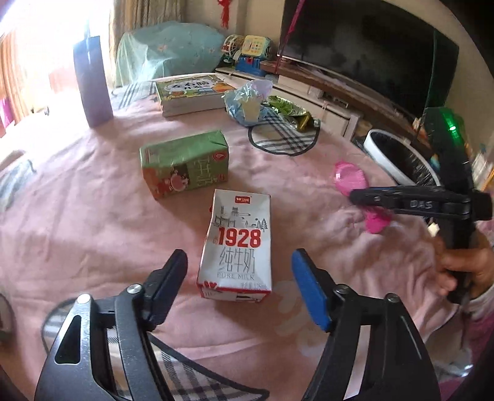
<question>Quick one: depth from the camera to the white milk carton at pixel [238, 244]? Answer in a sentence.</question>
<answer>From the viewpoint of this photo, the white milk carton at pixel [238, 244] is 124 millimetres away.</answer>
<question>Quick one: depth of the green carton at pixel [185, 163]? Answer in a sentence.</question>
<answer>From the viewpoint of this photo, the green carton at pixel [185, 163] is 167 millimetres away.</answer>
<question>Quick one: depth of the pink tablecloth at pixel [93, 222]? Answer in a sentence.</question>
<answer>From the viewpoint of this photo, the pink tablecloth at pixel [93, 222] is 156 millimetres away.</answer>
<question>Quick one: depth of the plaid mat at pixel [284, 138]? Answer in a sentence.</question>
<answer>From the viewpoint of this photo, the plaid mat at pixel [284, 138] is 278 millimetres away.</answer>
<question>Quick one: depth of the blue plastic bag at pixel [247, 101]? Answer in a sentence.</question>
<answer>From the viewpoint of this photo, the blue plastic bag at pixel [247, 101] is 249 millimetres away.</answer>
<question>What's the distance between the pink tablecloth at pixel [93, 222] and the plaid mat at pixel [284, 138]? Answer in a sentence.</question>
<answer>Measured in 3D, the distance from the pink tablecloth at pixel [93, 222] to the plaid mat at pixel [284, 138] is 281 millimetres.</answer>
